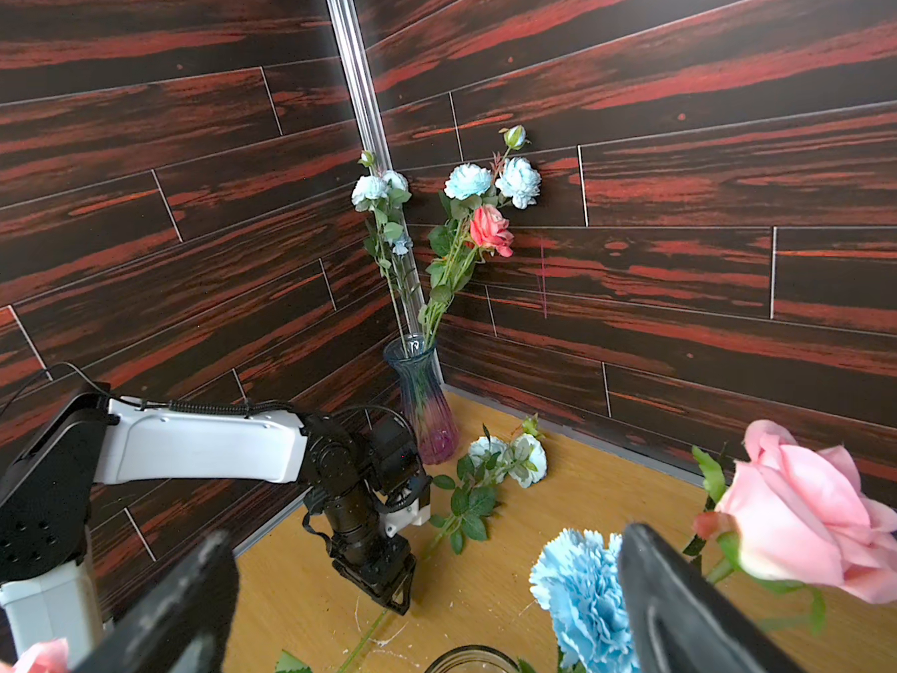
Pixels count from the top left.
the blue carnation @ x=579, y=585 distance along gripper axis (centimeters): 7
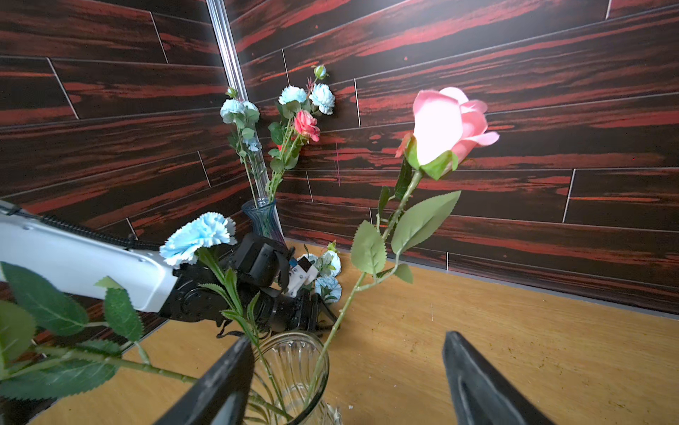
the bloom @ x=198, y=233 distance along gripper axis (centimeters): 14
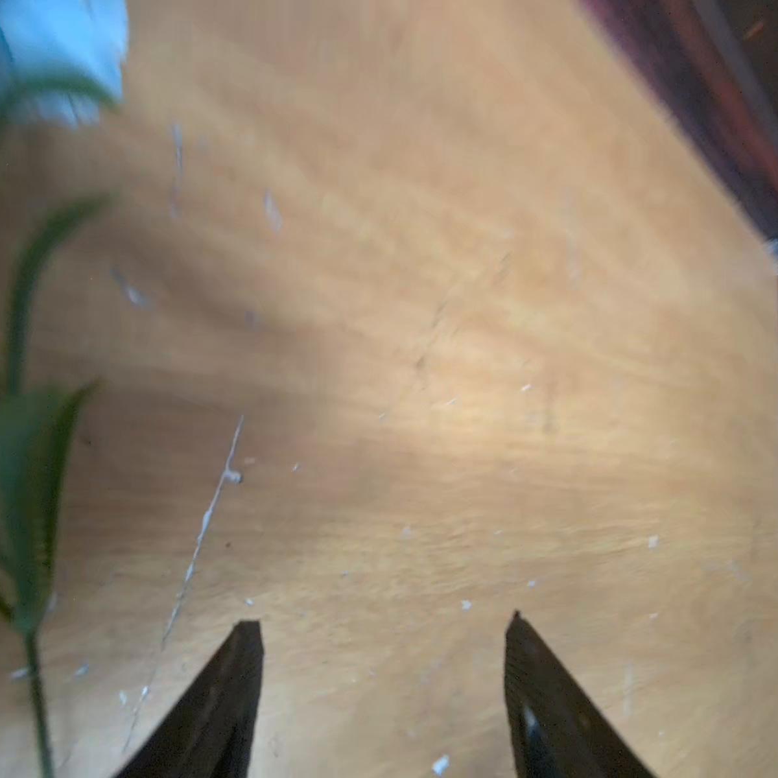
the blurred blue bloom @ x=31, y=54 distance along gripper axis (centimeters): 7
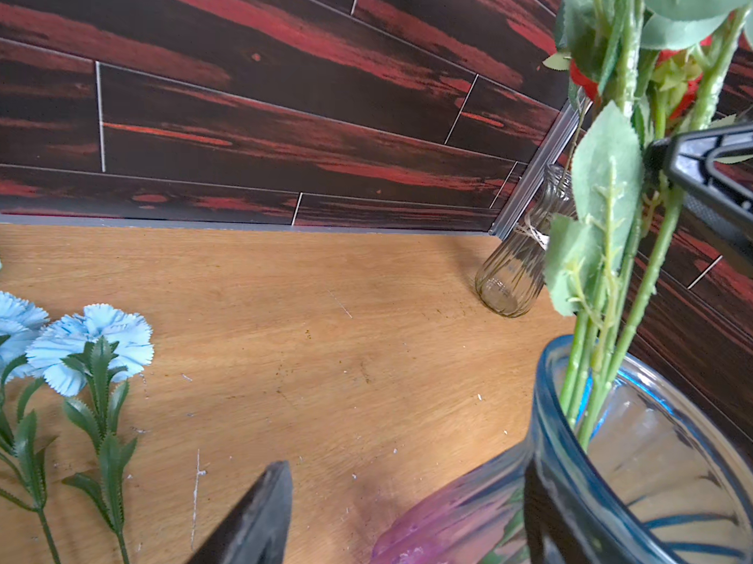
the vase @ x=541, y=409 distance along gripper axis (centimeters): 4
